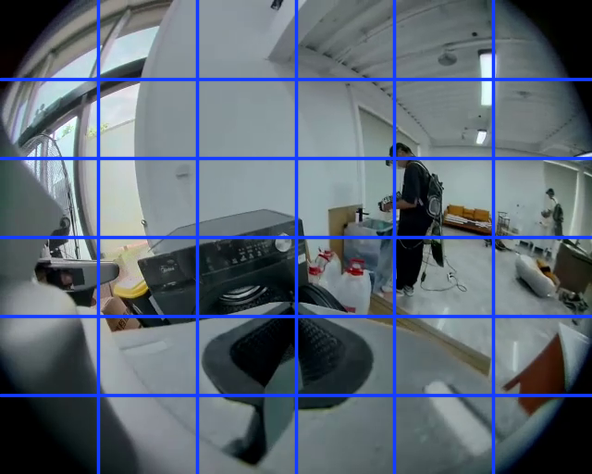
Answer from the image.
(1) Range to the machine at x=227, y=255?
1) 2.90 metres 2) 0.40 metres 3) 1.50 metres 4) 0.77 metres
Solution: 2)
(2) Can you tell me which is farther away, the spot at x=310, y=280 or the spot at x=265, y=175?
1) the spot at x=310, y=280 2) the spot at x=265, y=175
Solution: 2)
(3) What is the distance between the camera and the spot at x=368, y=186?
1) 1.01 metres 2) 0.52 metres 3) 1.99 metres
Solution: 3)
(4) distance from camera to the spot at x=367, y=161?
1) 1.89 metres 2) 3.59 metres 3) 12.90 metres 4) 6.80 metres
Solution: 1)
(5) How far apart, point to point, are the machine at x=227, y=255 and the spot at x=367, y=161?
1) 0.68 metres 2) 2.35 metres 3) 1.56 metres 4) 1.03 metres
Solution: 2)
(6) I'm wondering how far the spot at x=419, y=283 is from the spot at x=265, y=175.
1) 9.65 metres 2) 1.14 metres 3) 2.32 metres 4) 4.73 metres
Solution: 3)
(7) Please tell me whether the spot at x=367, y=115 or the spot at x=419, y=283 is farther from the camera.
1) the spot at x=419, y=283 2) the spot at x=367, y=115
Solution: 2)
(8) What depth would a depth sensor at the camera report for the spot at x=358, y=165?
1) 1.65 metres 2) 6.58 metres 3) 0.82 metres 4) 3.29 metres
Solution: 1)
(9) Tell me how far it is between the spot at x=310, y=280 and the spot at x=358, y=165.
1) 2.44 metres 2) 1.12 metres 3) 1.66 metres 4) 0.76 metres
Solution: 3)
